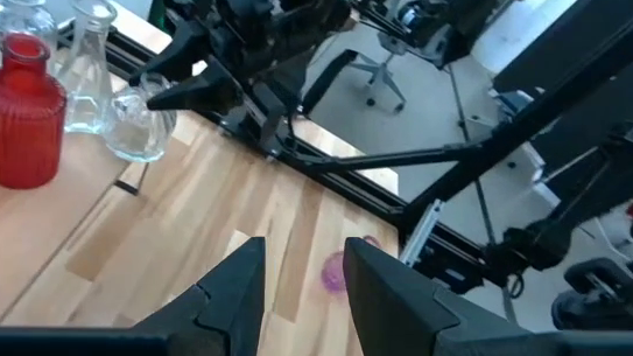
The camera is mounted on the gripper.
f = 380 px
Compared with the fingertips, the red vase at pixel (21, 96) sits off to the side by 19.8 centimeters to the left.
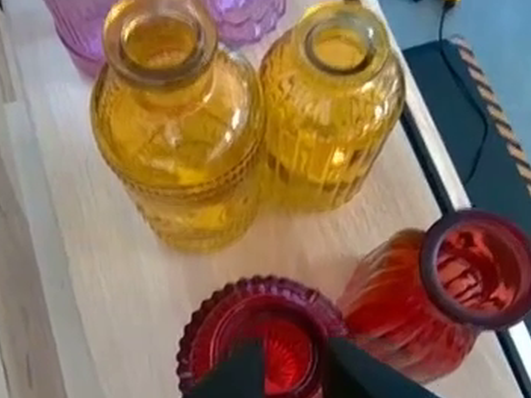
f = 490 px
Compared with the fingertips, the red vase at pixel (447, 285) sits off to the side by 4.7 centimeters to the right.
